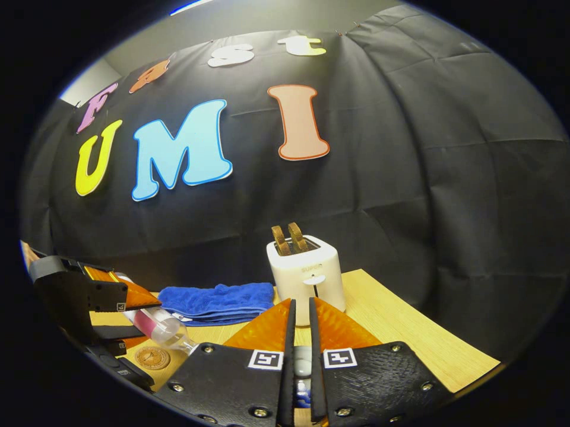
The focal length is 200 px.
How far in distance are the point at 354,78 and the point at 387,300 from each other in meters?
0.838

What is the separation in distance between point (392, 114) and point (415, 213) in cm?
36.8

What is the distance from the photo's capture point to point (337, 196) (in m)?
0.550

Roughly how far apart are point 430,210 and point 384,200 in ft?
0.477

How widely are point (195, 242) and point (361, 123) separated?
674 millimetres

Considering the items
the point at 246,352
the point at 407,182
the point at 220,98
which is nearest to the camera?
the point at 246,352

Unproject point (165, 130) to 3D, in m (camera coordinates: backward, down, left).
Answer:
(-0.473, -0.306, 0.394)

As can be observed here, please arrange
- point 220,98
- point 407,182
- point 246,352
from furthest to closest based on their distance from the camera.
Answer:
point 220,98 > point 407,182 > point 246,352

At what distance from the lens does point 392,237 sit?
0.499 meters

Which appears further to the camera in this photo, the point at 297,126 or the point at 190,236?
the point at 297,126

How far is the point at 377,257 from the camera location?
1.728 feet

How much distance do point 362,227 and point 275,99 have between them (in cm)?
54.8

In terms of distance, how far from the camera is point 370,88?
19.46 inches

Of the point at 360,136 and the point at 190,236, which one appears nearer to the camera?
the point at 190,236

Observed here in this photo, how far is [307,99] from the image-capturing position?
53.2cm

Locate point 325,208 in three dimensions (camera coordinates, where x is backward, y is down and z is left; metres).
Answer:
(-0.546, -0.017, -0.118)

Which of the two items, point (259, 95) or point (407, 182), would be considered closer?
point (407, 182)

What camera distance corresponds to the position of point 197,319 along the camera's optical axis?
34.6cm

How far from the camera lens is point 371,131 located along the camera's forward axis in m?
0.517

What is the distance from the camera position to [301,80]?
0.531 metres

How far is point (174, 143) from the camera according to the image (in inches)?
18.70

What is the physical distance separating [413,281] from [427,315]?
0.157 meters

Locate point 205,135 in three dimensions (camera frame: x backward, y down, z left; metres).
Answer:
(-0.486, -0.263, 0.242)
